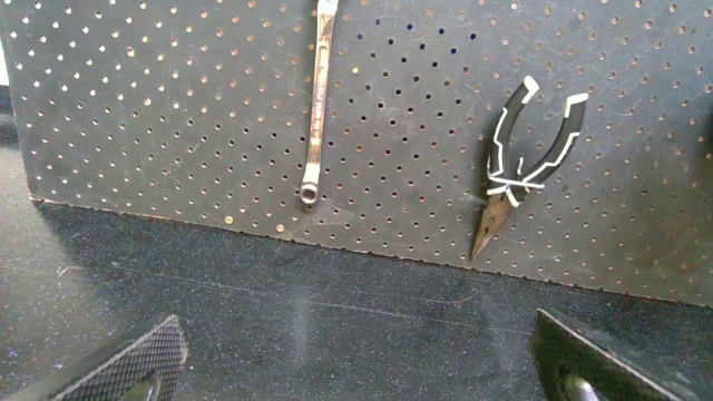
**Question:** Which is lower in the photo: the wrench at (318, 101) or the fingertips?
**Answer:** The fingertips

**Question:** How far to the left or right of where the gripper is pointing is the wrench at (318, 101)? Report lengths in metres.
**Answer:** 0.042 to the left

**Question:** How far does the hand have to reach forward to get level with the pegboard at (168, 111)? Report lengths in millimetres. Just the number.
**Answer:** 248

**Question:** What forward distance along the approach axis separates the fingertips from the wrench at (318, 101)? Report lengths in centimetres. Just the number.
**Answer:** 24.2

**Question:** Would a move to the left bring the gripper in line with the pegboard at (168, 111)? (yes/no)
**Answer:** Yes

